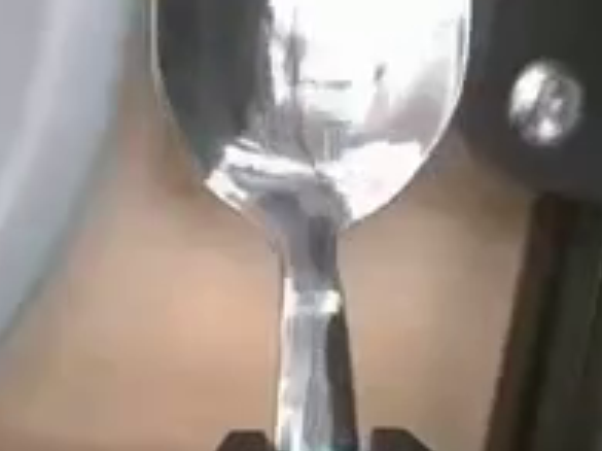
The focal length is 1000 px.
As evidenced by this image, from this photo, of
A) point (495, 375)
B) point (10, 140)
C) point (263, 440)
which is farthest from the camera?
point (495, 375)

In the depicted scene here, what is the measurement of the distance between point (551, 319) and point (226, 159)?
65 millimetres

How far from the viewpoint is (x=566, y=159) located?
135mm

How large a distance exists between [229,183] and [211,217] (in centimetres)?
3.7

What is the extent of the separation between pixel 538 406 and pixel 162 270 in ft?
0.195

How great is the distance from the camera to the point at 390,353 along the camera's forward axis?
6.08 inches

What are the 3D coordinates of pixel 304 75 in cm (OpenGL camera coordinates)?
(0.0, 1.6, -10.8)

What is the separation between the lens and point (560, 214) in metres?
0.151

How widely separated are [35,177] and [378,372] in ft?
0.196

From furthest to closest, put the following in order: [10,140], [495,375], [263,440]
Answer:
[495,375] → [10,140] → [263,440]

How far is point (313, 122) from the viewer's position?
10.8cm

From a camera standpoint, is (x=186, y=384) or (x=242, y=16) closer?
(x=242, y=16)

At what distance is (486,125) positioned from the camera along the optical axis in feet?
0.433

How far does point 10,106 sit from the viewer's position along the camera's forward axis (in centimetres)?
13.2

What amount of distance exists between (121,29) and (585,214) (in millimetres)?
69

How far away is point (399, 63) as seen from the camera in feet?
0.363

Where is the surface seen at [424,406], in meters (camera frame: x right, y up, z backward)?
(0.019, -0.028, -0.157)

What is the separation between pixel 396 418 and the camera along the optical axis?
0.509 ft

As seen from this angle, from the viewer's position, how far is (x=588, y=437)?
0.468ft

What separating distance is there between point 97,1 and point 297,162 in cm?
4.4

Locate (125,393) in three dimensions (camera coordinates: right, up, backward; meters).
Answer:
(-0.025, -0.024, -0.142)

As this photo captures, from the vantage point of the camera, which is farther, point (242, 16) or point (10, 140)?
point (10, 140)
